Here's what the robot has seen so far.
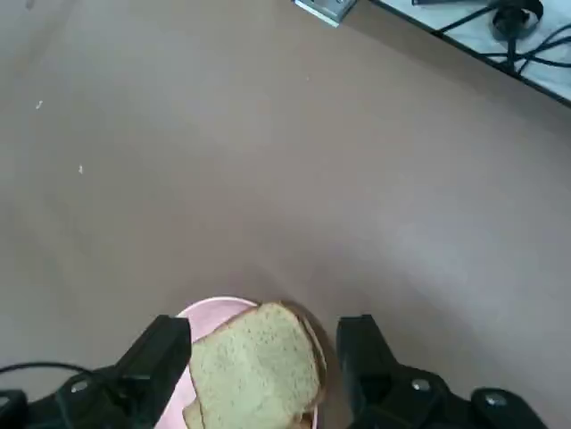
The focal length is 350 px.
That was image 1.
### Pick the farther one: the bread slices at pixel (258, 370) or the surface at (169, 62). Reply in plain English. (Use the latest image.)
The surface at (169, 62) is the more distant one.

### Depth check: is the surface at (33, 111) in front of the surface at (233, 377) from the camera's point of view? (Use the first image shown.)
no

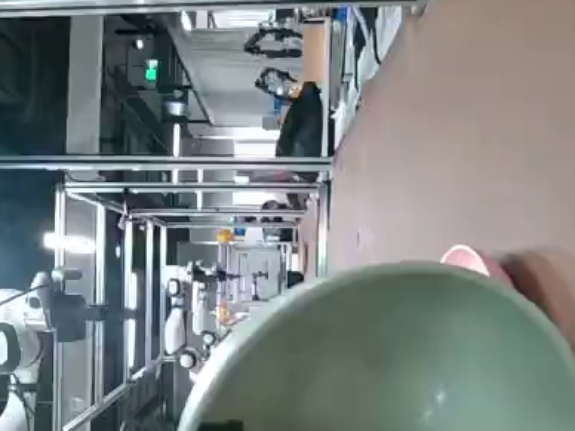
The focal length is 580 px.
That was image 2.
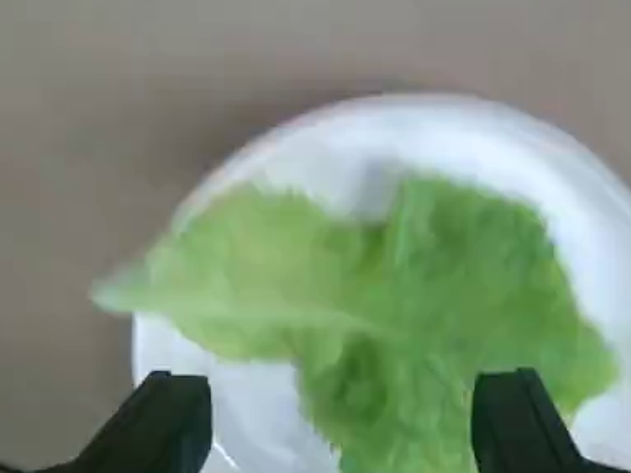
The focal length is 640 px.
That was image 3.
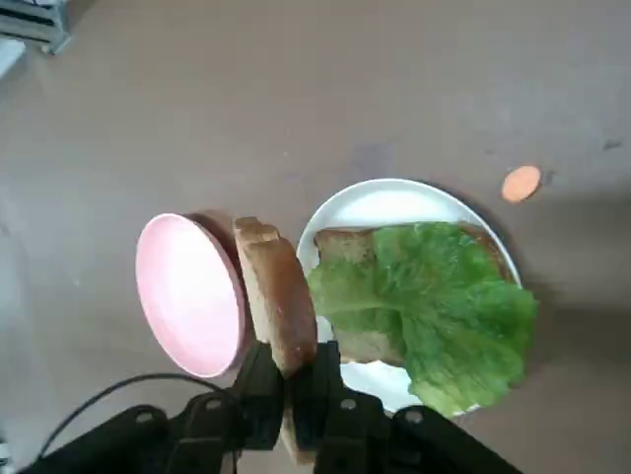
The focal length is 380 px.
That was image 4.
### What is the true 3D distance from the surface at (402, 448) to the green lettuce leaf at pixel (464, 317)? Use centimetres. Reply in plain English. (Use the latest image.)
approx 15.8 centimeters

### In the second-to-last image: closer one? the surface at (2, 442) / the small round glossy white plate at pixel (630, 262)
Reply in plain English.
That's the small round glossy white plate at pixel (630, 262).

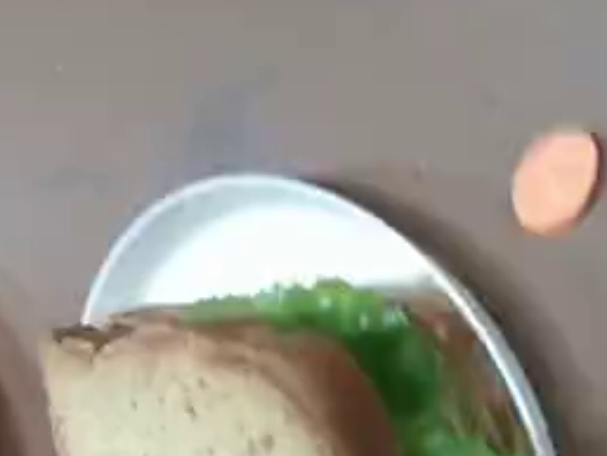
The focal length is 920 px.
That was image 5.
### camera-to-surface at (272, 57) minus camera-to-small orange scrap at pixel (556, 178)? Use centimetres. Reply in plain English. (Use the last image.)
Just about 5.6 centimeters.

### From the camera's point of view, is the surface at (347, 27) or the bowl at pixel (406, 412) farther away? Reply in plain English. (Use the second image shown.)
Probably the surface at (347, 27).

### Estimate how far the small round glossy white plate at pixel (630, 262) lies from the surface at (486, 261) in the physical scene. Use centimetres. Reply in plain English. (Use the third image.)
4.9 centimeters or so.

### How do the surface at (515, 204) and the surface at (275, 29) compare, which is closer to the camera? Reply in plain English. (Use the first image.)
The closer one is the surface at (515, 204).

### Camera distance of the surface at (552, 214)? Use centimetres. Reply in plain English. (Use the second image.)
That's 35.3 centimeters.

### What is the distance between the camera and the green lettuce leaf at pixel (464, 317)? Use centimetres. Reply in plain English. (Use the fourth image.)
23.6 centimeters.

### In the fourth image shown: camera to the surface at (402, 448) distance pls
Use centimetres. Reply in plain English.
Roughly 9.4 centimeters.

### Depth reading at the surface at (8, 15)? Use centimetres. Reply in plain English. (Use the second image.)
The camera is 70.1 centimeters from the surface at (8, 15).

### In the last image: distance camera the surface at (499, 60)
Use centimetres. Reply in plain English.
The camera is 22.3 centimeters from the surface at (499, 60).

